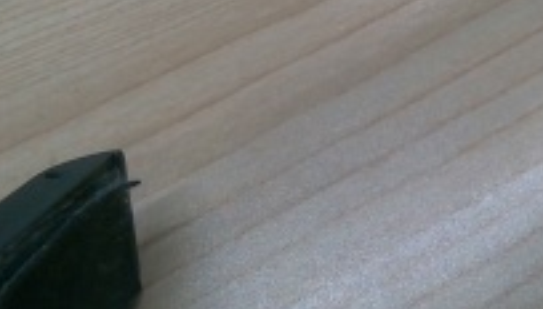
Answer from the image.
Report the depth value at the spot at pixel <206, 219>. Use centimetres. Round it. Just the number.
10
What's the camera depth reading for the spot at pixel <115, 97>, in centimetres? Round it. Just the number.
12
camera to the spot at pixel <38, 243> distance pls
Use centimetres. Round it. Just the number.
7
